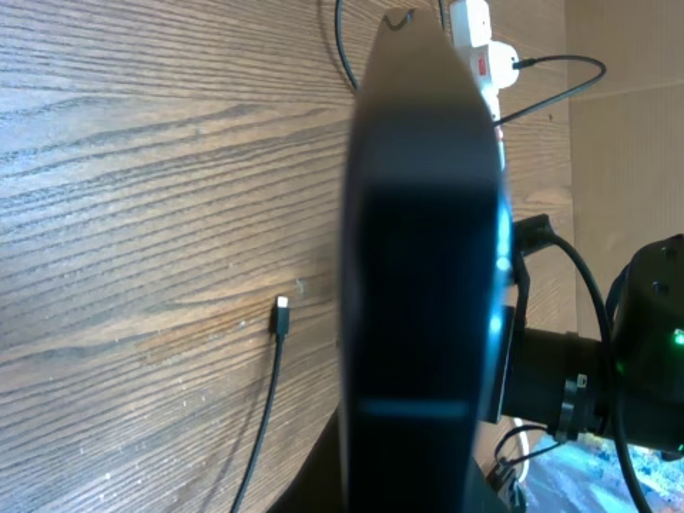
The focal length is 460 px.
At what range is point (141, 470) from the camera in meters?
0.28

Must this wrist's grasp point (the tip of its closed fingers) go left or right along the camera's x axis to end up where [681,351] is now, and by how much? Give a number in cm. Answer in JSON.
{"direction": "right", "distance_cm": 14.8}

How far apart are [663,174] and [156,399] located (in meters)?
0.88

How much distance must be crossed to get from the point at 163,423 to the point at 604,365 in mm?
262

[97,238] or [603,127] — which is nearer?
[97,238]

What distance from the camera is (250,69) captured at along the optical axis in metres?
0.33

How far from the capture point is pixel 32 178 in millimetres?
237

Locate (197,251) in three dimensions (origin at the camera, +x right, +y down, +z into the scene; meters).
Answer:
(-0.091, -0.003, 0.301)

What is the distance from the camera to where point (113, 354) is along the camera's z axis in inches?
10.51

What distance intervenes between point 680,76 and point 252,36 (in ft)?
2.52

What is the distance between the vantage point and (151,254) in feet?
0.92

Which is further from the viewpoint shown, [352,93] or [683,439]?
[352,93]

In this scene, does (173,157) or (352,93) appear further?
(352,93)

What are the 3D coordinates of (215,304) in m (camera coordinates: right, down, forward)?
(-0.082, 0.031, 0.313)

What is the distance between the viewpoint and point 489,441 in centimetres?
62.2

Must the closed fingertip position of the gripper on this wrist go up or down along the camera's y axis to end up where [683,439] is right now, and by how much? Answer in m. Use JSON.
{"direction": "down", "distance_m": 0.064}

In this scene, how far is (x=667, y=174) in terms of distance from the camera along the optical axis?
775mm

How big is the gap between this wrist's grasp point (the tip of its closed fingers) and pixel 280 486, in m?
0.30

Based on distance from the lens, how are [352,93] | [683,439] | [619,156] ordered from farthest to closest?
1. [619,156]
2. [352,93]
3. [683,439]

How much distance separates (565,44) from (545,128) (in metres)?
0.20

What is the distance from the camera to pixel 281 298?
350mm

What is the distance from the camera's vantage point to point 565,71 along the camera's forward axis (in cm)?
83.5

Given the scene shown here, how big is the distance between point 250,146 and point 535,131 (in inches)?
22.21

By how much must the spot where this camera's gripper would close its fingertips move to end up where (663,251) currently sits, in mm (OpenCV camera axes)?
(152, -36, 121)

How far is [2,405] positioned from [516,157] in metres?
0.65

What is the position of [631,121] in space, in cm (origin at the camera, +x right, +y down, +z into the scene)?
(52.6, -24.5, 79.5)

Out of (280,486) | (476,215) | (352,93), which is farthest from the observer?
(352,93)
